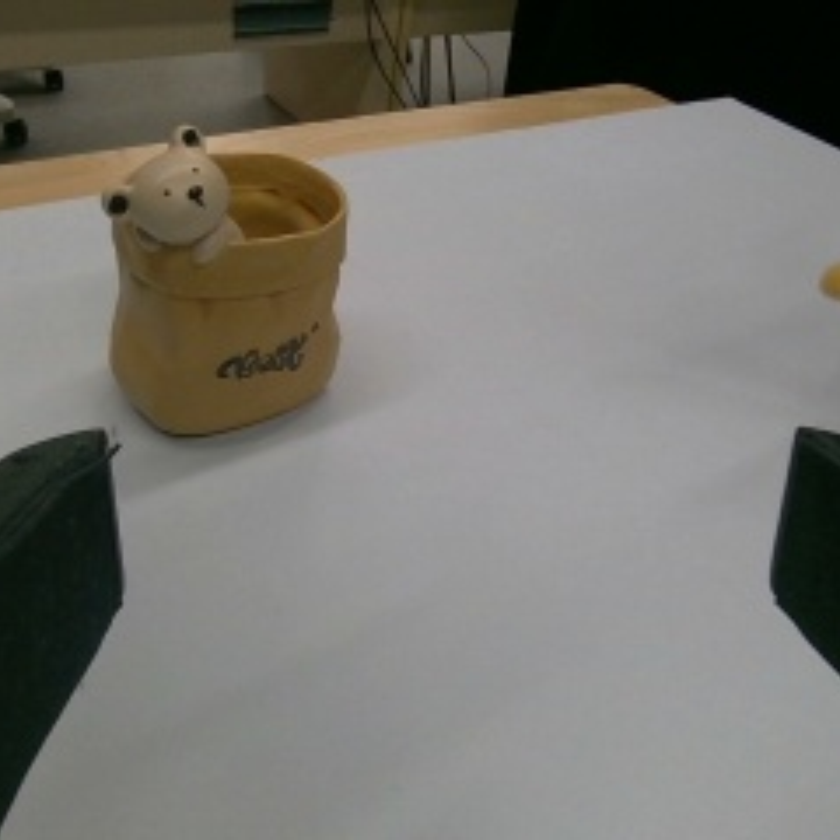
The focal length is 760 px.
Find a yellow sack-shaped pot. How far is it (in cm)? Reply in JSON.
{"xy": [225, 341], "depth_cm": 24.8}
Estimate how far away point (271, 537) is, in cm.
24.5
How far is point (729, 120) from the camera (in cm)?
59.4
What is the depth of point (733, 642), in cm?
23.3
